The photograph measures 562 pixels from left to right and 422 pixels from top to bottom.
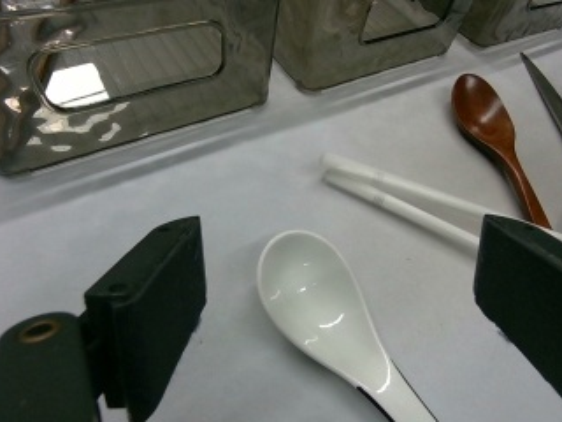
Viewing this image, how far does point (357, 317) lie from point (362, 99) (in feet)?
0.525

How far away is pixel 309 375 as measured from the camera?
0.154 metres

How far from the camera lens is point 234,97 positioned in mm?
224

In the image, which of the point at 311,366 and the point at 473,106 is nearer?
the point at 311,366

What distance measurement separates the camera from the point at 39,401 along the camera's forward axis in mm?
50

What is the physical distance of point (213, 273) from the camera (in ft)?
0.576

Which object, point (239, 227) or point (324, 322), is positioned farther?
point (239, 227)

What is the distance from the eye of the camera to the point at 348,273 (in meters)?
0.168

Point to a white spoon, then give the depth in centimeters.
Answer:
(334, 317), 16.0 centimeters

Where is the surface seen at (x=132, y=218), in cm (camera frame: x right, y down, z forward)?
(-7.0, 0.4, 18.7)

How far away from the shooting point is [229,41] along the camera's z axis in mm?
193

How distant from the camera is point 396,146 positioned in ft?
0.781

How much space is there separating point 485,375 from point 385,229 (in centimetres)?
8.2

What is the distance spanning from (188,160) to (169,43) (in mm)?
60

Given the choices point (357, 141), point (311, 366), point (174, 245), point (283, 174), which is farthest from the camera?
point (357, 141)

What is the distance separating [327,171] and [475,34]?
0.212 meters

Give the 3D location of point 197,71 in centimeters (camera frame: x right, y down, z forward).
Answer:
(-4.2, -7.1, 19.8)

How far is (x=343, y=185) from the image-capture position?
215mm
